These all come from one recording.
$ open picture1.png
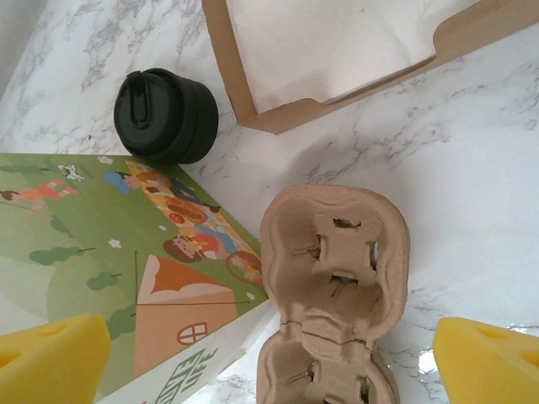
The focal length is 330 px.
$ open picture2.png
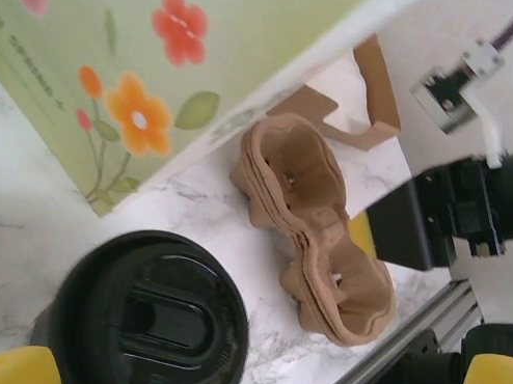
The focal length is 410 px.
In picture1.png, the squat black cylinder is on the left.
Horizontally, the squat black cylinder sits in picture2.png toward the left.
